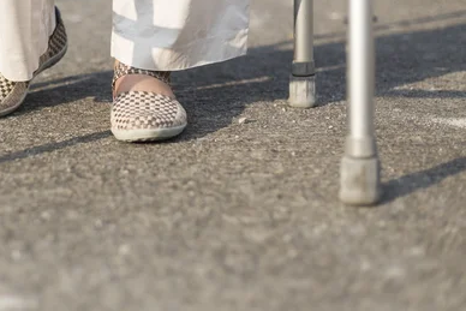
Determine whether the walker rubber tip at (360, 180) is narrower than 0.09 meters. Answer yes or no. yes
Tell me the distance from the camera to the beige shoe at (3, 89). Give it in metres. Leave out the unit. 1.86
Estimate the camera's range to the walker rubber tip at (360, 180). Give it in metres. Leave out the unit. 1.48
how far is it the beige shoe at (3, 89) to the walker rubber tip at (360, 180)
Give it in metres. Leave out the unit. 0.55
